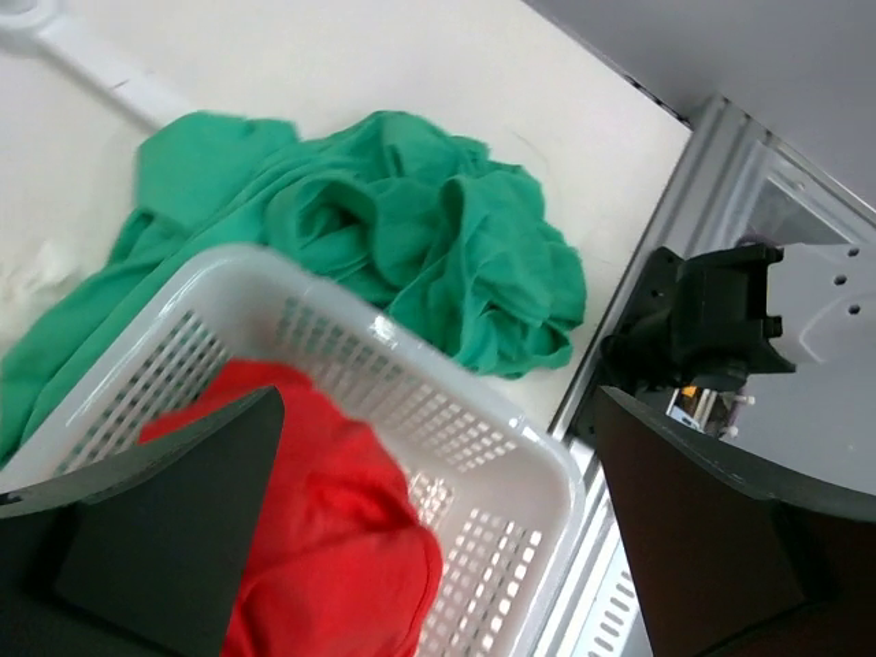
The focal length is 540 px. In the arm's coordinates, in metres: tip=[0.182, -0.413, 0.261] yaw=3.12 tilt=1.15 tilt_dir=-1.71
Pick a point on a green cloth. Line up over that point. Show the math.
Green cloth: pixel (390, 205)
Where the gripper would land: (364, 437)
Gap right in the image ~ 0.015 m
Gap up in the image ~ 0.158 m
Image right, in the arm's axes = (cos(yaw), sin(yaw)) = (cos(3.12), sin(3.12)) = (-1.000, 0.022)
Image up, in the arm's axes = (-sin(yaw), cos(yaw)) = (-0.022, -1.000)
Move = gap right * image right + gap up * image up = 0.015 * (-1.000, 0.022) + 0.158 * (-0.022, -1.000) = (-0.018, -0.158) m
New position = tip + move = (0.182, -0.413) + (-0.018, -0.158) = (0.164, -0.571) m
Distance to move = sqrt((-0.018)**2 + (-0.158)**2) = 0.159 m
Already lined up (within 0.02 m)? 0.159 >= 0.02, so no
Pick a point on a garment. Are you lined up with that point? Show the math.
Garment: pixel (342, 575)
Where the gripper would land: (364, 437)
Gap right in the image ~ -0.014 m
Gap up in the image ~ -0.064 m
Image right, in the arm's axes = (cos(yaw), sin(yaw)) = (cos(3.12), sin(3.12)) = (-1.000, 0.022)
Image up, in the arm's axes = (-sin(yaw), cos(yaw)) = (-0.022, -1.000)
Move = gap right * image right + gap up * image up = -0.014 * (-1.000, 0.022) + (-0.064) * (-0.022, -1.000) = (0.015, 0.064) m
New position = tip + move = (0.182, -0.413) + (0.015, 0.064) = (0.197, -0.349) m
Distance to move = sqrt(0.015**2 + 0.064**2) = 0.066 m
Lined up (within 0.02 m)? 0.066 >= 0.02, so no
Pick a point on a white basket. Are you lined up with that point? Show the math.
White basket: pixel (497, 489)
Where the gripper would land: (364, 437)
Gap right in the image ~ 0.095 m
Gap up in the image ~ -0.030 m
Image right, in the arm's axes = (cos(yaw), sin(yaw)) = (cos(3.12), sin(3.12)) = (-1.000, 0.022)
Image up, in the arm's axes = (-sin(yaw), cos(yaw)) = (-0.022, -1.000)
Move = gap right * image right + gap up * image up = 0.095 * (-1.000, 0.022) + (-0.030) * (-0.022, -1.000) = (-0.094, 0.032) m
New position = tip + move = (0.182, -0.413) + (-0.094, 0.032) = (0.088, -0.381) m
Distance to move = sqrt((-0.094)**2 + 0.032**2) = 0.099 m
Lined up (within 0.02 m)? 0.099 >= 0.02, so no
